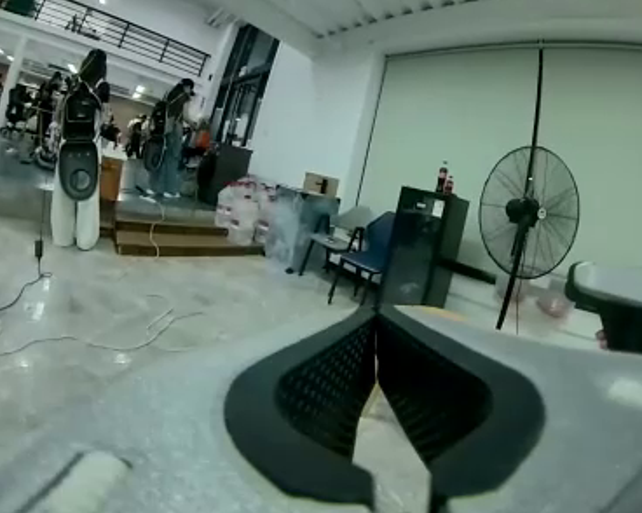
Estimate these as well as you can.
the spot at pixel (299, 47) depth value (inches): 110.6
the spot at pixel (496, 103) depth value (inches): 66.2
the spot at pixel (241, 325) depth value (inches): 67.6
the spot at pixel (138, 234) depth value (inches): 91.4
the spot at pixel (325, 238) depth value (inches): 98.6
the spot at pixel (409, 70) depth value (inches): 89.1
